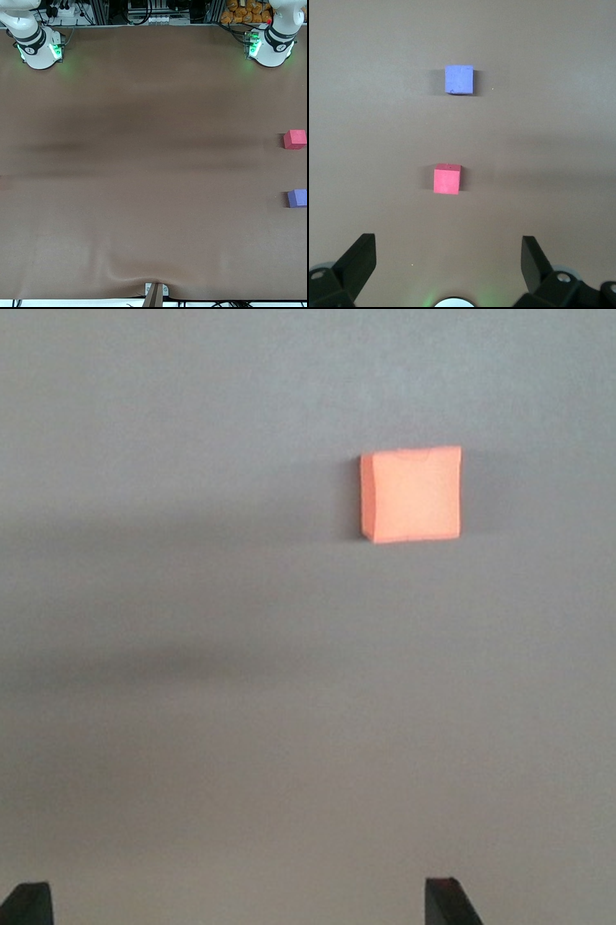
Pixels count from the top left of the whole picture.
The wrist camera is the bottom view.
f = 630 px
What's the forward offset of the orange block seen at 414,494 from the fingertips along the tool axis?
29.6 centimeters

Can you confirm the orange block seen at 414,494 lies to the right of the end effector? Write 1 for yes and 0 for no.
1

